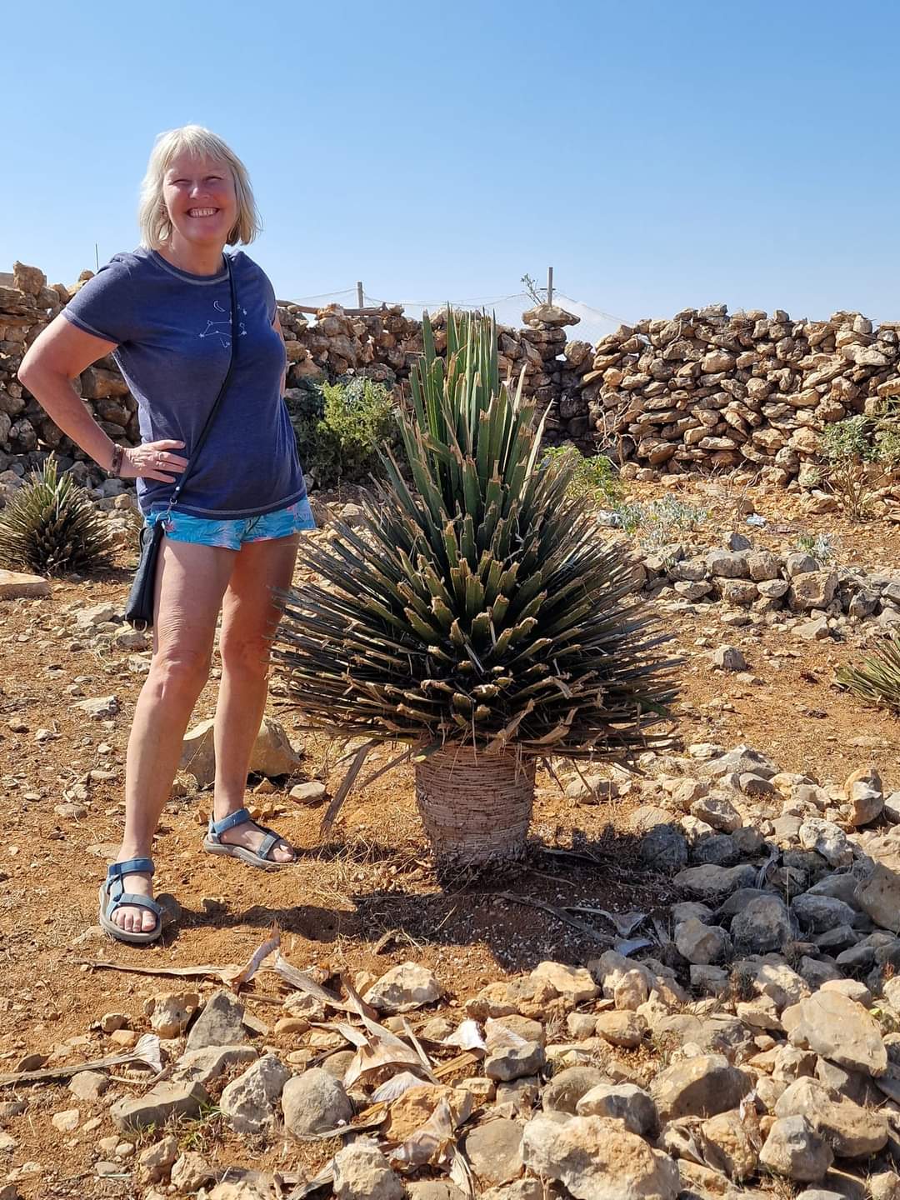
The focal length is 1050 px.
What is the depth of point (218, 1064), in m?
2.287
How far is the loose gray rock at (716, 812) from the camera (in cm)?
344.5
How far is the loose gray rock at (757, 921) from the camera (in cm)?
275.6
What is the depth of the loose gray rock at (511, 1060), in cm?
221.1
